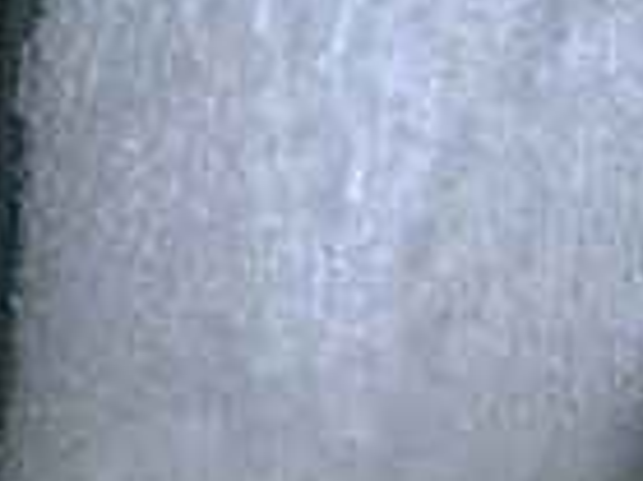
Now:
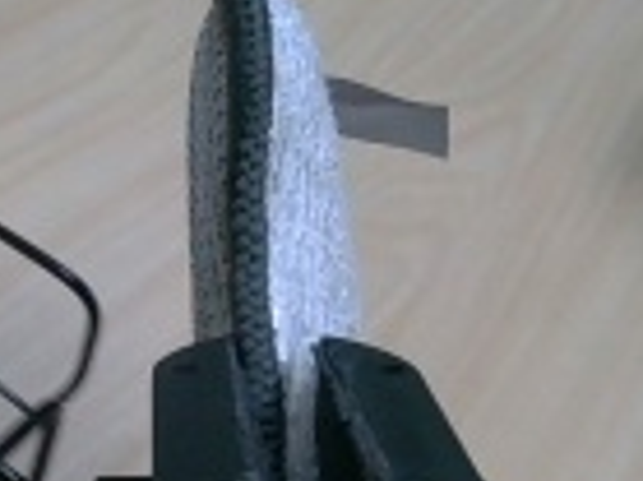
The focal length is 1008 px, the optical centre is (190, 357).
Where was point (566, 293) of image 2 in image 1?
out of view
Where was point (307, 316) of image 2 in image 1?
moved
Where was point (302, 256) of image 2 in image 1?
moved
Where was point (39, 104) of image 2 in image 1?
out of view
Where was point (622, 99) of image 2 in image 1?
out of view
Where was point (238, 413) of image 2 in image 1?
on the gripper
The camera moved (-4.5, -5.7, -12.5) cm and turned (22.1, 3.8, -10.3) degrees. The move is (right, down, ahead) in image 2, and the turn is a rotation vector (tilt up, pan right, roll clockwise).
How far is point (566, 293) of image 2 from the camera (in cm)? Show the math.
Same point in image 1: out of view, so can't triangulate
Depth by eye ~ 36.5 cm
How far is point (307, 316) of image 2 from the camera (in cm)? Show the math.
Same point in image 1: it moved, so can't triangulate
Depth by eye ~ 12.0 cm
